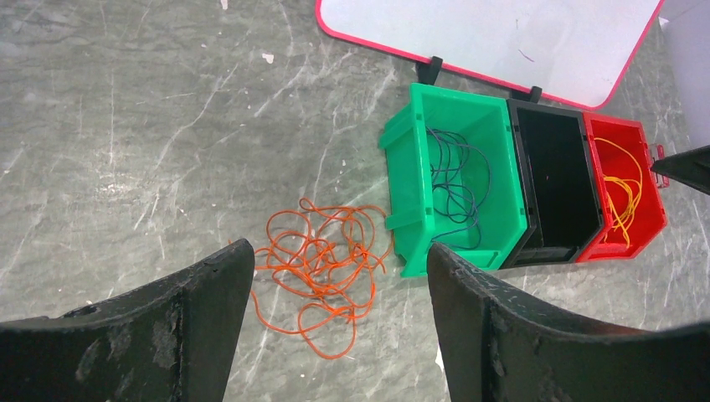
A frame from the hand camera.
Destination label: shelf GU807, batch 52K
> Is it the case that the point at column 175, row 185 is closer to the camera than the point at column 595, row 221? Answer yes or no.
Yes.
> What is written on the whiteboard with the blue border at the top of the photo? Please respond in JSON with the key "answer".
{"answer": "The board's border is pinkish red, not blue, and no writing is visible on it."}
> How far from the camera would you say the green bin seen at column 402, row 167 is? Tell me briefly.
About 36.8 centimetres.
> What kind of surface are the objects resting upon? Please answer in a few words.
A grey, marbled surface
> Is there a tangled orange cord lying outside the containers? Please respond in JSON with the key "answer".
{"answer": "yes"}
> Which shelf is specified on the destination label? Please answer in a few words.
Shelf GU807
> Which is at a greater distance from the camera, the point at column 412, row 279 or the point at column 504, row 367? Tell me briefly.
My answer is the point at column 412, row 279.
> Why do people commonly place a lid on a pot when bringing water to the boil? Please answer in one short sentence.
A lid retains heat, so the water boils sooner.
